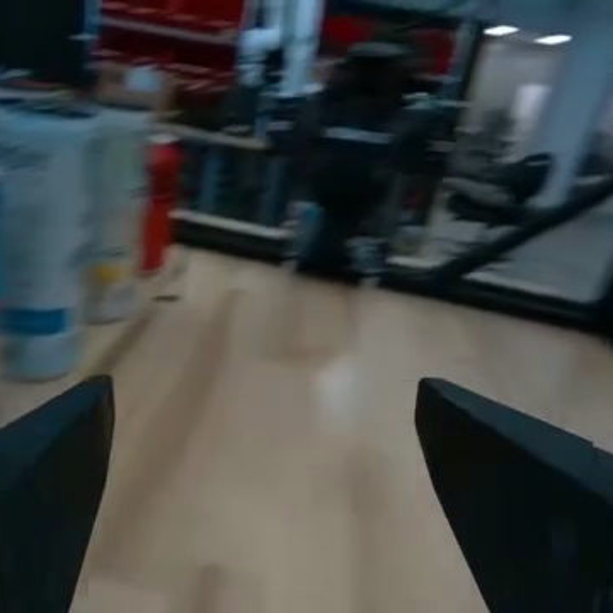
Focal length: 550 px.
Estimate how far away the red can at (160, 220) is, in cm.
49.7
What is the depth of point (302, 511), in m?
0.330
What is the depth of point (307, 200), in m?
0.727
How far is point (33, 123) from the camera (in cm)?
26.7
